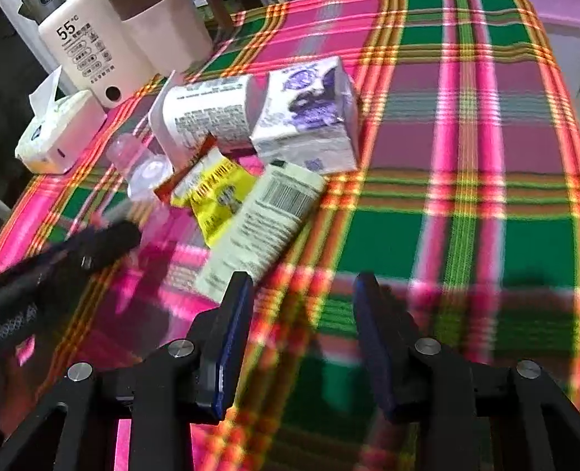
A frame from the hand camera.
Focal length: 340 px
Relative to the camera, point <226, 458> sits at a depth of one hundred twenty-seven millimetres.
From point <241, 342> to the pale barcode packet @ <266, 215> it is eighty-four millimetres.
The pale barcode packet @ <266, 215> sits one hundred seventy millimetres from the camera.
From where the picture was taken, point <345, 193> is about one hundred eighty millimetres away.
